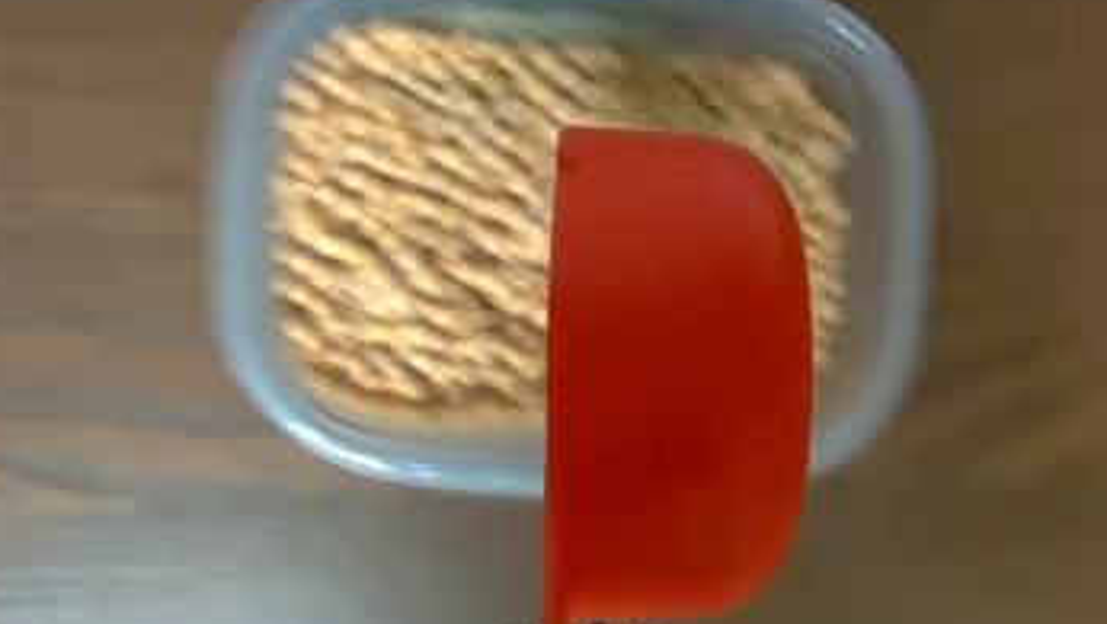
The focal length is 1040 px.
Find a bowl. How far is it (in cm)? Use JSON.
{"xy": [667, 4], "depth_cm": 23.6}
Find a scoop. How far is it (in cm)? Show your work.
Location: (683, 328)
Edges: (549, 420), (808, 425)
Size in pixels = sqrt((808 - 549)^2 + (425 - 420)^2) = 259 px
True size: about 2.6 cm
Distance from the camera = focal length * true size / size in pixels = 1040 * 2.6 / 259 = 10.4 cm
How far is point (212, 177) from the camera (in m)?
0.290
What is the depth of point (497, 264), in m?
0.251
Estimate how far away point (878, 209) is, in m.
0.253
